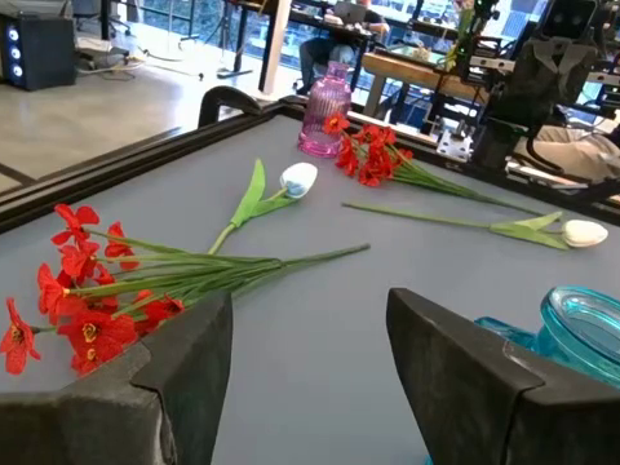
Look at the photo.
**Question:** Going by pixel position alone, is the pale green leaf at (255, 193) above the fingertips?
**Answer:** Yes

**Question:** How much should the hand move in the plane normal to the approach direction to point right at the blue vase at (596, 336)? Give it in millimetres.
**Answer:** Right by 110 millimetres; down by 32 millimetres

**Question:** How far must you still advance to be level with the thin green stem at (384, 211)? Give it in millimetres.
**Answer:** About 381 millimetres

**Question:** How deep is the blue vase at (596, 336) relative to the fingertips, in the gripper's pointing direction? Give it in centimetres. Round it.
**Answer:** About 3 centimetres

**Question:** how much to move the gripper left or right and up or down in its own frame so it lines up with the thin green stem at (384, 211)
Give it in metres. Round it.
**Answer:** Right by 0.12 metres; down by 0.09 metres

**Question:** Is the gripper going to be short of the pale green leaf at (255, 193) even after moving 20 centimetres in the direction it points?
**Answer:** Yes

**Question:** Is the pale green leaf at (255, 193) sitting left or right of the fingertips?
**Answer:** Left

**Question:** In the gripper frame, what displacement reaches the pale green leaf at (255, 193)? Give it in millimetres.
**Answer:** Left by 29 millimetres; down by 51 millimetres; forward by 327 millimetres

